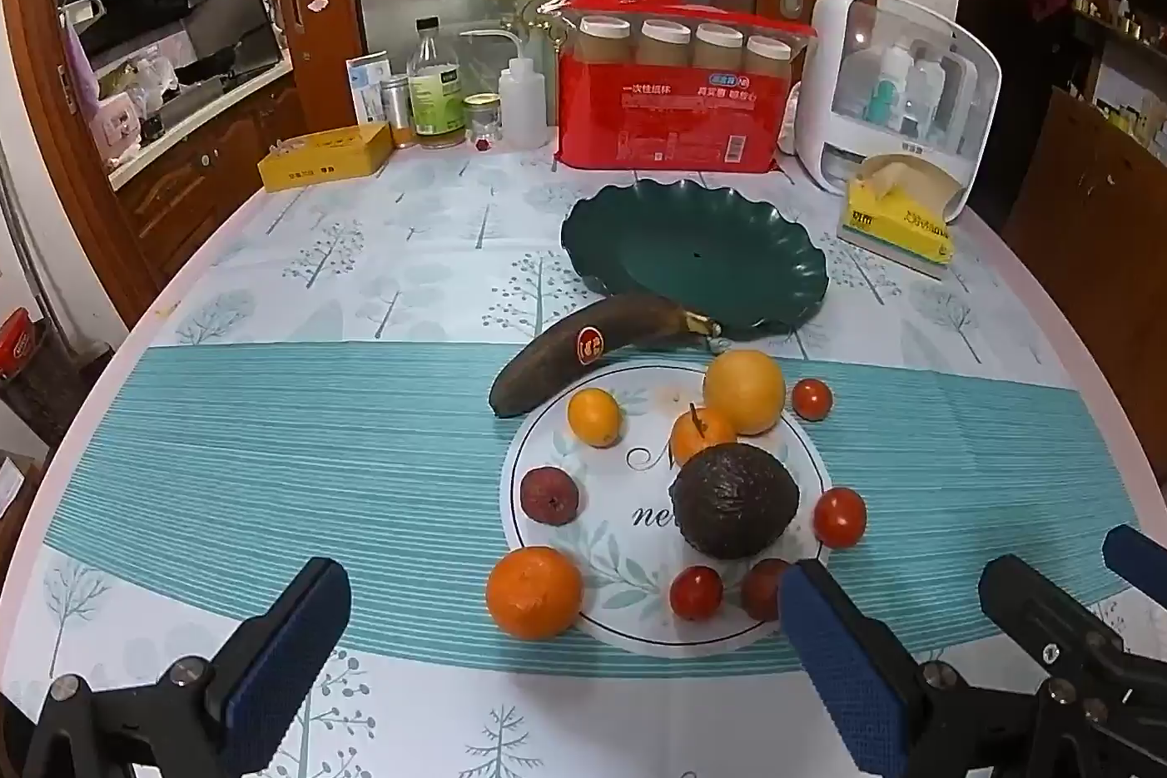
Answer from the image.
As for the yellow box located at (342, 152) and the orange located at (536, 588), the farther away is the yellow box.
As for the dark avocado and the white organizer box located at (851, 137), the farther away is the white organizer box.
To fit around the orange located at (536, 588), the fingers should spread 4.5cm.
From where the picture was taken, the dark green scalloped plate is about 44.3cm away.
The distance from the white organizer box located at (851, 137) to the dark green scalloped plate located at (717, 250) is 28.3cm.
